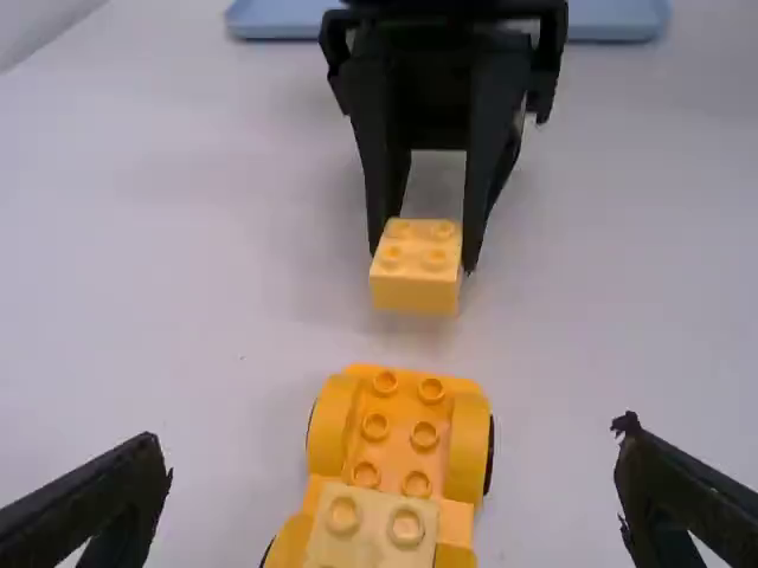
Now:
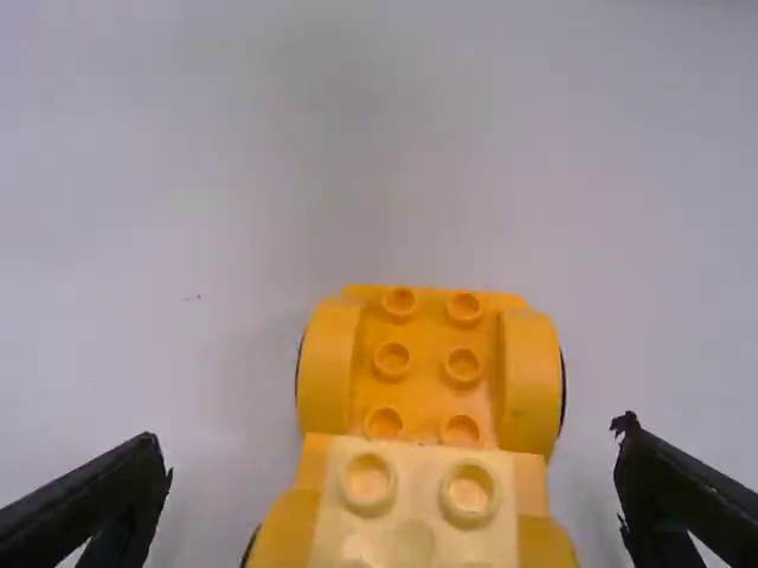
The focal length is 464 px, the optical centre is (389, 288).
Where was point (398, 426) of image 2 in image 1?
[374, 476]
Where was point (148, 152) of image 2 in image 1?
[208, 231]
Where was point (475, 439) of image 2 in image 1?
[426, 489]
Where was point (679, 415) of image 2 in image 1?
[595, 480]
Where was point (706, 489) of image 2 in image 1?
on the gripper
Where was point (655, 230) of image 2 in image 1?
[604, 323]
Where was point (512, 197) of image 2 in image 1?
[491, 287]
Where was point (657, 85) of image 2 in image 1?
[630, 188]
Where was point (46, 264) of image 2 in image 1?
[131, 324]
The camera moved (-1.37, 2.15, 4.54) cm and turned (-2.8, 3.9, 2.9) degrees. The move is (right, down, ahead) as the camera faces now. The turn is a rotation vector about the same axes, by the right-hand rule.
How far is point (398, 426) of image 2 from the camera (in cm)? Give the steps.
Same point in image 1: (374, 476)
Lens distortion: small
With the camera's turn undone = (374, 476) rotated by (2.8, -3.9, -2.9) degrees = (352, 452)
Shift in x = 352 - 398 = -46 px
Pixels from centre = 352 - 389 = -37 px
Depth = (focal length * move right - pixels from centre * move ahead) / shift = (464 * (-1.37) - (-37) * 4.54) / (-46) = (-635.68 - (-167.98)) / (-46) = -467.7 / (-46) = 10.2 cm
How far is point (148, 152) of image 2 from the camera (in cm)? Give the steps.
Same point in image 1: (208, 231)
Lens distortion: small
With the camera's turn undone = (208, 231) rotated by (2.8, -3.9, -2.9) degrees = (166, 216)
Shift in y = 216 - 152 = 64 px
Pixels from centre = 216 - 288 = -72 px
Depth = (focal length * move down - pixels from centre * move ahead) / shift = (464 * 2.15 - (-72) * 4.54) / 64 = (997.6 - (-326.88)) / 64 = 1324.48 / 64 = 20.7 cm
